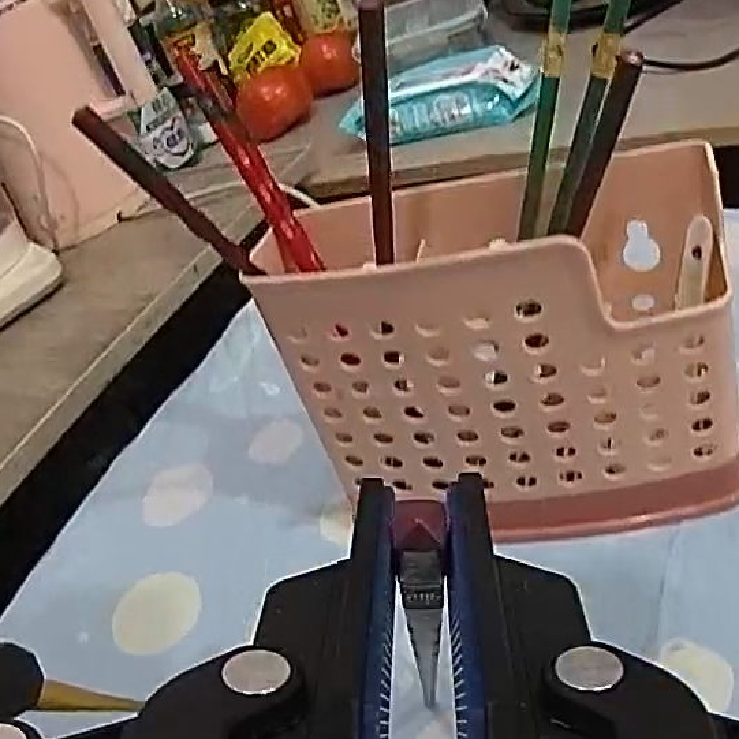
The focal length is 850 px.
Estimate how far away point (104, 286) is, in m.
0.669
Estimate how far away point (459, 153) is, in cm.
72.3
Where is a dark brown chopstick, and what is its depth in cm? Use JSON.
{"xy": [88, 120], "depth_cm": 27.8}
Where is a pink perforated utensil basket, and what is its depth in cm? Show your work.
Pixel: (542, 368)
Opposite edges: (300, 395), (731, 322)
Apparent size = √((731 - 300)² + (395 - 322)²) = 437 px
Real size ≈ 17.9 cm
Distance = focal length · real size / apparent size = 850 · 17.9 / 437 = 34.8 cm
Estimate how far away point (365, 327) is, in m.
0.326
